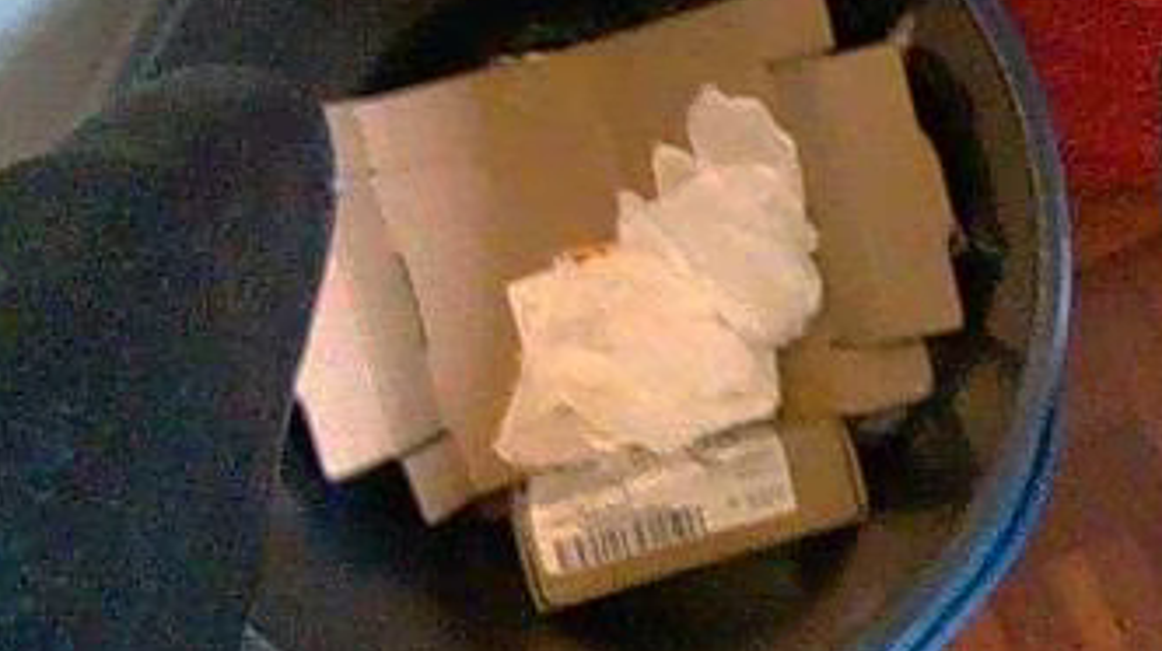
(1) Give your best guess for how wide the barcode label @ 593,516 is. A rough figure will do.
Solution: 3 centimetres
(2) What length does the barcode label @ 593,516 have? A rough figure will do.
Solution: 10 centimetres
(3) Where along the depth axis is the barcode label @ 593,516, counting from the camera? A rough figure will do.
Solution: 50 centimetres
